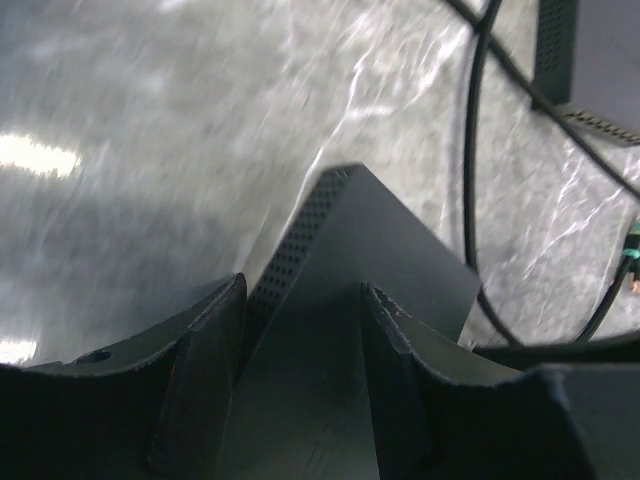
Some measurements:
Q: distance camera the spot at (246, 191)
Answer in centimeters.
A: ~15.4 centimeters.
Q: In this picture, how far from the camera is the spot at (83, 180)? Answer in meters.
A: ~0.124 meters.
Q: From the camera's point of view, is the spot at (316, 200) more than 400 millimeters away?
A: No.
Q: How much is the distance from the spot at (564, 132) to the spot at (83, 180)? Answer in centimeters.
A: ~30.6 centimeters.
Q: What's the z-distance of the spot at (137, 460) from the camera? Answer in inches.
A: ~2.7 inches.
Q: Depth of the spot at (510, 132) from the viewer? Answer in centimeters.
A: ~24.8 centimeters.
